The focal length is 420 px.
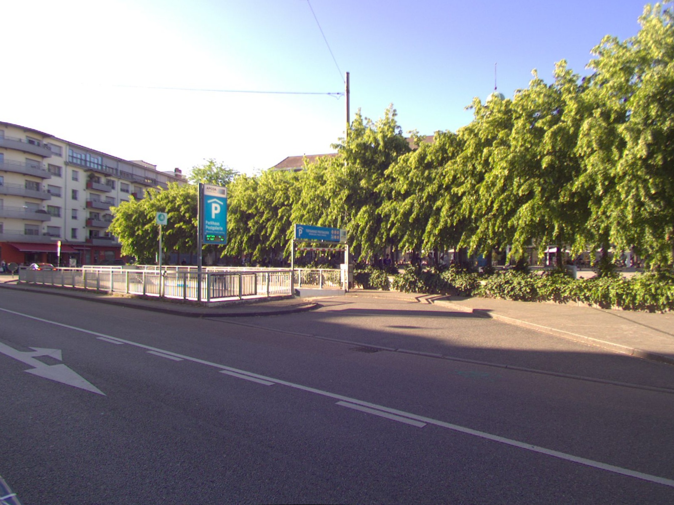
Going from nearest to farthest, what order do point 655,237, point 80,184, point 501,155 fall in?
point 655,237 → point 501,155 → point 80,184

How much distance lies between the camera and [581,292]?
1326cm

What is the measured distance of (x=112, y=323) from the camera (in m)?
10.1

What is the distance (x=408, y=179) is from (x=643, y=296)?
9.04 metres

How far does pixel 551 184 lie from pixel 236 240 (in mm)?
20440

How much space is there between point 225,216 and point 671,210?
522 inches

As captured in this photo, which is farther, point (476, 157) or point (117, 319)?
point (476, 157)

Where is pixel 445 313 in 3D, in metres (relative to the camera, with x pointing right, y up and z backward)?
(3.17, -1.73, -12.59)

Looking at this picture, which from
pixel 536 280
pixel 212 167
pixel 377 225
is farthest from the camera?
pixel 212 167

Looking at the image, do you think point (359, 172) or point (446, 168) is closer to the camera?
point (446, 168)

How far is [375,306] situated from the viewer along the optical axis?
47.3 feet

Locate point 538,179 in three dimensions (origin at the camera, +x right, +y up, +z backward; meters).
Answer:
(6.34, 2.26, -13.77)

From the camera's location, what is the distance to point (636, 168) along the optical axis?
36.6 ft

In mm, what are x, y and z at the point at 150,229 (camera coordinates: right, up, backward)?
(-15043, 1808, -32815)

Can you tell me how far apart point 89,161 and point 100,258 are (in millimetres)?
14885

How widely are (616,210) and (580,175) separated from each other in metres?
1.91

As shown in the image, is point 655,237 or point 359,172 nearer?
point 655,237

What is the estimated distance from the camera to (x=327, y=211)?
22.2 metres

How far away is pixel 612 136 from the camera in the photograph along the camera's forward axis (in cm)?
1180

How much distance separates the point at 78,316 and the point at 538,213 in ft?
47.0

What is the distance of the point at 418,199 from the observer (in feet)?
56.3

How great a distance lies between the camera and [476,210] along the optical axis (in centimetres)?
1512

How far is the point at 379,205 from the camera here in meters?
19.3
